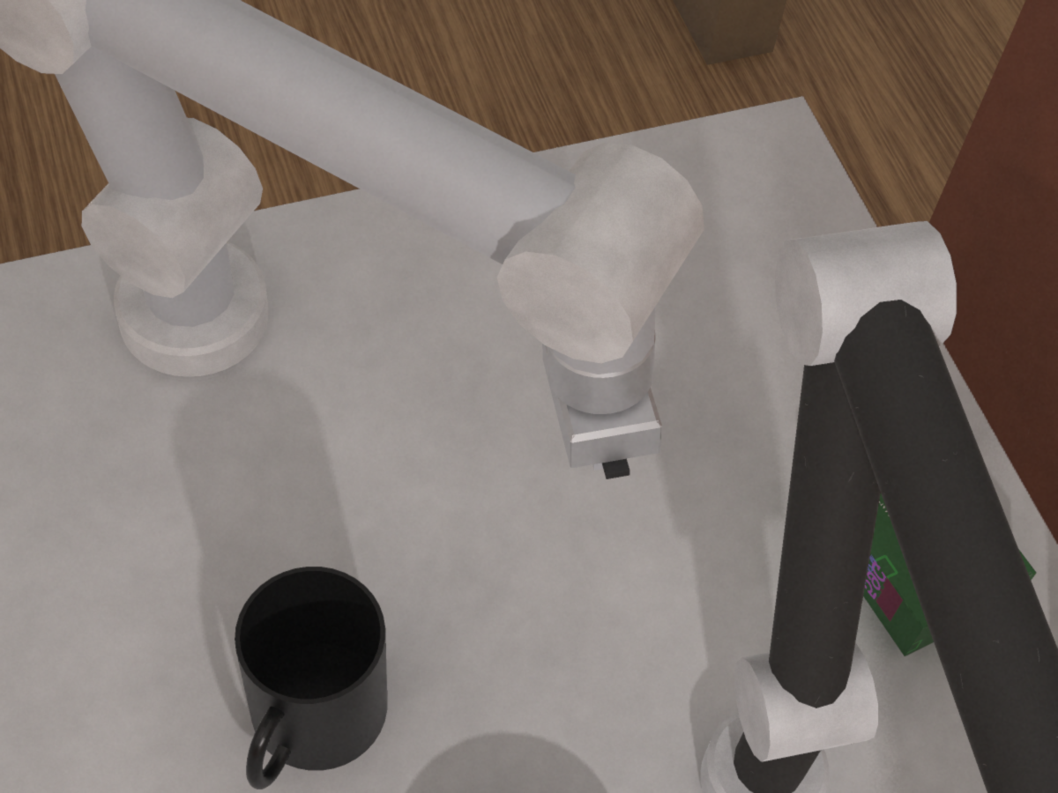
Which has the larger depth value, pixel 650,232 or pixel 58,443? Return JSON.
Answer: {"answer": "pixel 58,443"}
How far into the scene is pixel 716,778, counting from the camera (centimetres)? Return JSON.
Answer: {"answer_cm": 99.0}
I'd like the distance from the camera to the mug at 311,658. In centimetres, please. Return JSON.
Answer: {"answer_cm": 104.9}
